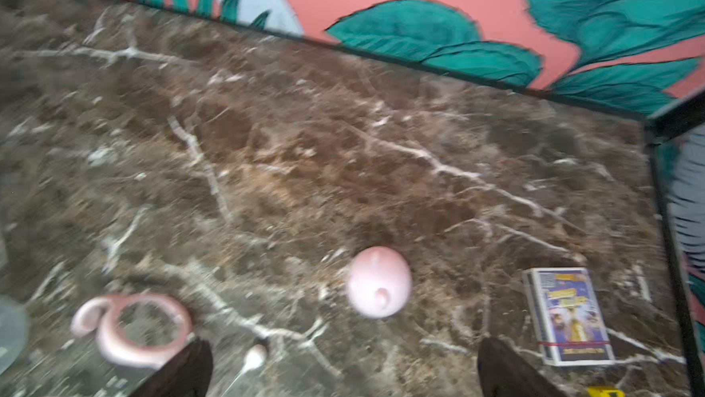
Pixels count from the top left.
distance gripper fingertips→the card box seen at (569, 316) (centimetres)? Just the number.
30.7

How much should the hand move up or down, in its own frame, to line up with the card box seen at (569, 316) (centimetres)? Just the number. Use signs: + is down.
13.6

